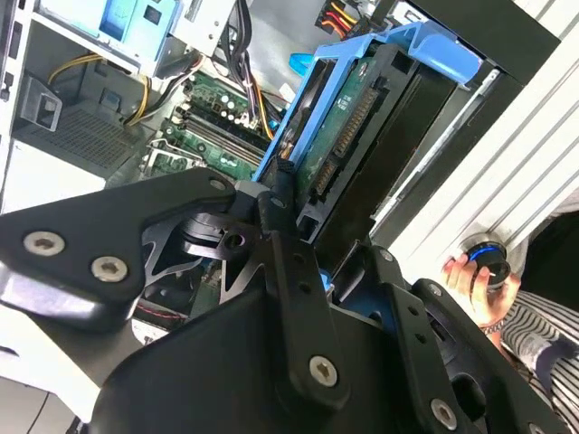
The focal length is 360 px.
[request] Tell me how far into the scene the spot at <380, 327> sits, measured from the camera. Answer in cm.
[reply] 9.2
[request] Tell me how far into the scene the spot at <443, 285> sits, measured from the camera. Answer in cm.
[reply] 56.7
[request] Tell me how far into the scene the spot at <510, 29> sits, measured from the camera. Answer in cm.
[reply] 25.1
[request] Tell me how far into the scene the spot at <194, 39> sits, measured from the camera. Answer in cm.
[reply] 26.3
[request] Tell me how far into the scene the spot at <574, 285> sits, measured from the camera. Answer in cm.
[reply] 66.3
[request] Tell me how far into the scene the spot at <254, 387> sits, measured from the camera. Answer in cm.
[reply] 6.3
